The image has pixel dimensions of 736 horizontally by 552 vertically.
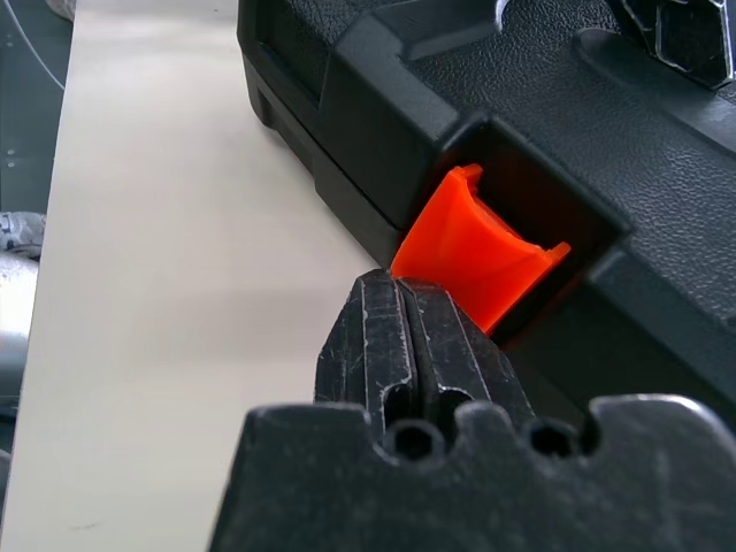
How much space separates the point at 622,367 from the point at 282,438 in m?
0.063

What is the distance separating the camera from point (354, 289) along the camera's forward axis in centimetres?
8.8

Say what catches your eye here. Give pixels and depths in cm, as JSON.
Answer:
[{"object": "orange latch", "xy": [473, 255], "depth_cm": 8.6}]

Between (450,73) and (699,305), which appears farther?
(450,73)

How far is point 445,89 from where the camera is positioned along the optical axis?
9.5 cm

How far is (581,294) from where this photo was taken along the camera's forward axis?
79 millimetres

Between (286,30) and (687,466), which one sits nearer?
(687,466)

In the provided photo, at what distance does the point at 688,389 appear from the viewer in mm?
73

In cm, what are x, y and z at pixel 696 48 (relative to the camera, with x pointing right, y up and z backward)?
(8.1, 5.4, -11.1)

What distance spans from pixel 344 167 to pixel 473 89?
35mm

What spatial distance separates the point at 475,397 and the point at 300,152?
4.22 inches

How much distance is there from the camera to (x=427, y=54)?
0.334ft

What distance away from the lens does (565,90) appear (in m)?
0.106

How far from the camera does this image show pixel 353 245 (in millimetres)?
134

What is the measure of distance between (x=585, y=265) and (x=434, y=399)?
1.61 inches

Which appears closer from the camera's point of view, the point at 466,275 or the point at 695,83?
the point at 466,275

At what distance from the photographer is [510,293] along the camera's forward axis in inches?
3.34

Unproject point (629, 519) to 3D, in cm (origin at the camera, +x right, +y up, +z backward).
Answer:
(2.3, -2.2, -3.9)
